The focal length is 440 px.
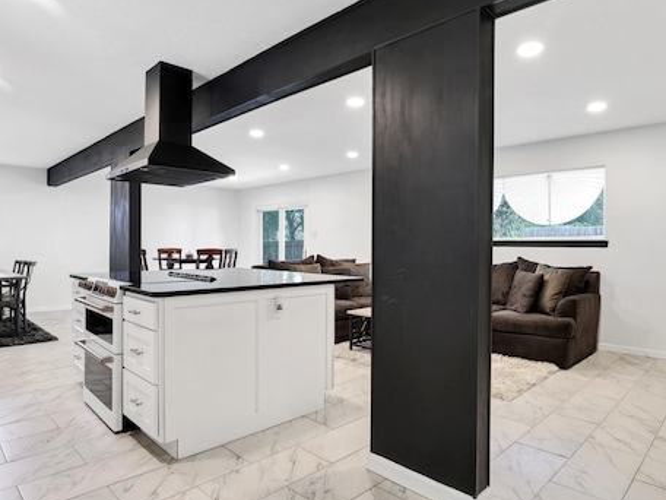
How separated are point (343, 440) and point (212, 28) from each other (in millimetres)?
2546

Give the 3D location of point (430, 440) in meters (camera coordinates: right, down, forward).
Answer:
(0.44, 0.86, 1.98)

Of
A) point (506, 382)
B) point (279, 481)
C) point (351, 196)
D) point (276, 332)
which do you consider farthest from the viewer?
point (351, 196)

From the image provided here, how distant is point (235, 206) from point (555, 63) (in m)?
8.16

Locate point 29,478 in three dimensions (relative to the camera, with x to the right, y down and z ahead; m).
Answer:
(-1.47, 1.11, 2.22)

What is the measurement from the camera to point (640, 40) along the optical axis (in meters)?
2.62

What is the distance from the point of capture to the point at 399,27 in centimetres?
211

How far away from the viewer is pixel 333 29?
2462 mm

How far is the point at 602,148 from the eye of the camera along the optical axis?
15.6ft

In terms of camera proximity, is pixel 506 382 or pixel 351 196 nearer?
pixel 506 382

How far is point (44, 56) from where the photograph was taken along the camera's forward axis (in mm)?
3088

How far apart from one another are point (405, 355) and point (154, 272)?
2.47 m

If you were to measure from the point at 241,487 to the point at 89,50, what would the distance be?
2.84m

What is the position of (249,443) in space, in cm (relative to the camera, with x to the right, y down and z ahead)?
(-48, 112, 258)

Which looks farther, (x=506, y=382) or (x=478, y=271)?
(x=506, y=382)

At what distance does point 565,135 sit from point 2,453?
18.4 feet

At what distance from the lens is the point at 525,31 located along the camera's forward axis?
2.57 m

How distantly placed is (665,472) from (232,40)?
342 centimetres

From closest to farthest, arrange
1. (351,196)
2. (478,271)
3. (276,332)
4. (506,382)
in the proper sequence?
(478,271) → (276,332) → (506,382) → (351,196)

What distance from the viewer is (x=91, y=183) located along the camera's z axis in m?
8.08

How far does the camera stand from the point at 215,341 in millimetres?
2520

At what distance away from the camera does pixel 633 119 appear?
4.23 m

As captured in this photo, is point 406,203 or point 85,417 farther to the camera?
point 85,417
